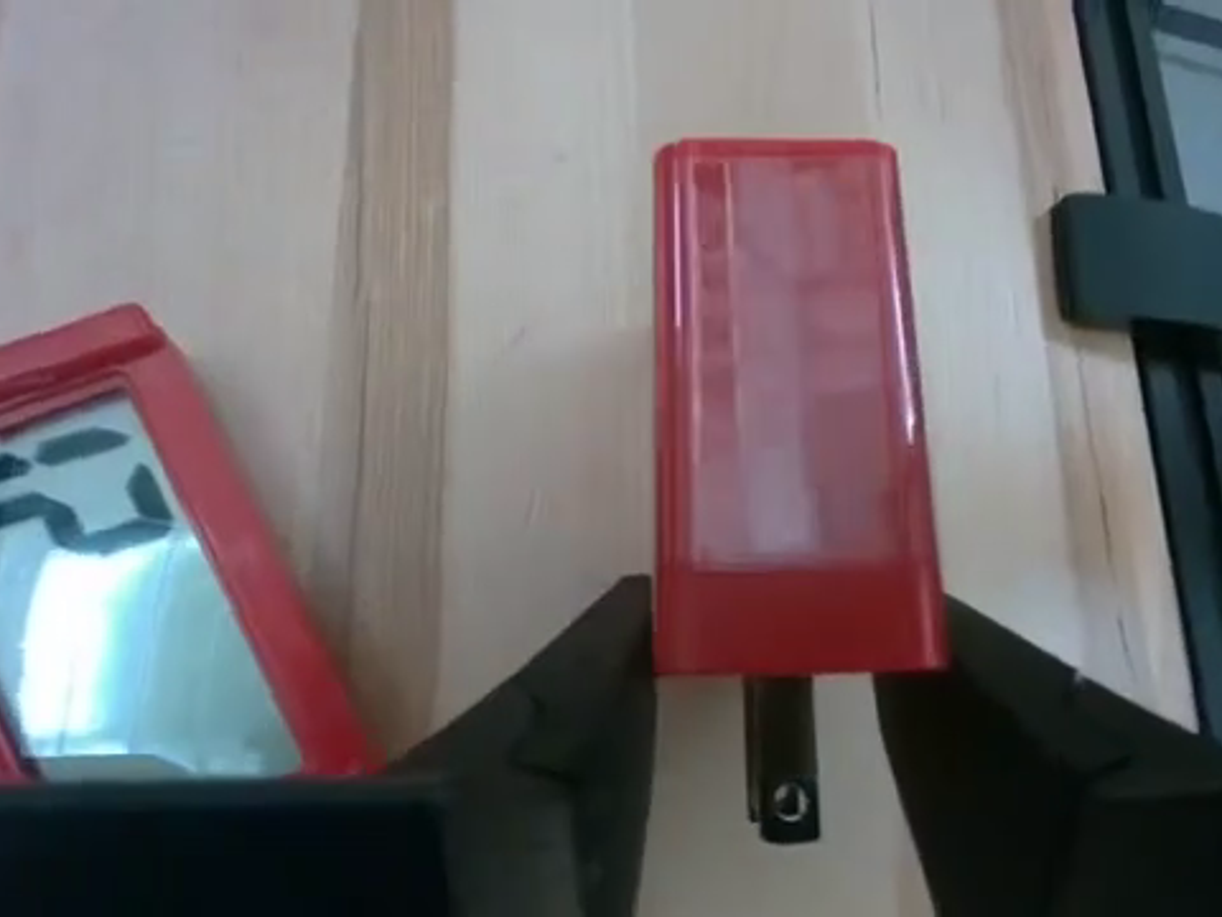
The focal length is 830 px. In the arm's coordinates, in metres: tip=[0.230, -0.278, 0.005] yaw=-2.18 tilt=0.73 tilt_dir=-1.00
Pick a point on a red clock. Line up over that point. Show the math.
Red clock: pixel (98, 561)
Where the gripper would land: (775, 611)
Error right in the image ≈ -0.079 m
Error up in the image ≈ 0.002 m
Image right, in the arm's axes = (cos(yaw), sin(yaw)) = (cos(-2.18), sin(-2.18)) = (-0.572, -0.820)
Image up, in the arm's axes = (-sin(yaw), cos(yaw)) = (0.820, -0.572)
Move = error right × image right + error up × image up = -0.079 × (-0.572, -0.820) + 0.002 × (0.820, -0.572) = (0.047, 0.064) m
New position = tip + move = (0.230, -0.278) + (0.047, 0.064) = (0.277, -0.214) m
Length of the move = √(0.047² + 0.064²) = 0.079 m
Lined up before moving (within 0.02 m)? 0.079 ≥ 0.02, so no
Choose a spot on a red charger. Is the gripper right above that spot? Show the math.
Red charger: pixel (787, 406)
Where the gripper would land: (775, 611)
Error right in the image ≈ -0.012 m
Error up in the image ≈ 0.015 m
Image right, in the arm's axes = (cos(yaw), sin(yaw)) = (cos(-2.18), sin(-2.18)) = (-0.572, -0.820)
Image up, in the arm's axes = (-sin(yaw), cos(yaw)) = (0.820, -0.572)
Move = error right × image right + error up × image up = -0.012 × (-0.572, -0.820) + 0.015 × (0.820, -0.572) = (0.019, 0.001) m
New position = tip + move = (0.230, -0.278) + (0.019, 0.001) = (0.249, -0.277) m
Length of the move = √(0.019² + 0.001²) = 0.019 m
Lined up (within 0.02 m)? 0.019 < 0.02, so yes
